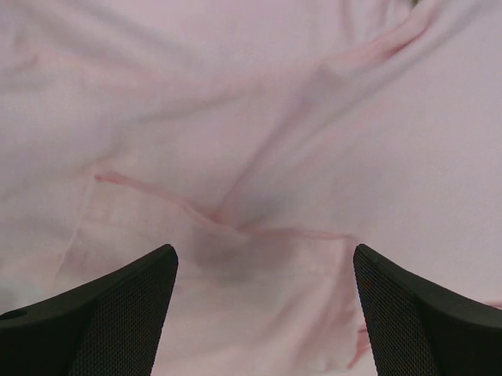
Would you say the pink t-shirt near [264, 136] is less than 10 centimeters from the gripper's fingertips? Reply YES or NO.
YES.
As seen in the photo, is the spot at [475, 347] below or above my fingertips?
Below.
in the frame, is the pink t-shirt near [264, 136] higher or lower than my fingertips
Higher.
